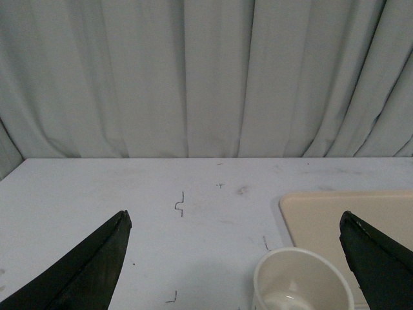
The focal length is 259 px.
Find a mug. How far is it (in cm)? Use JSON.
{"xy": [303, 281], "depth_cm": 31.4}
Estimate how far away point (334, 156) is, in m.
0.629
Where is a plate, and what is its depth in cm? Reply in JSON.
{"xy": [323, 216], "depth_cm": 45.8}
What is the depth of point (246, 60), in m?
0.482
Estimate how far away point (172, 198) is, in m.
0.501
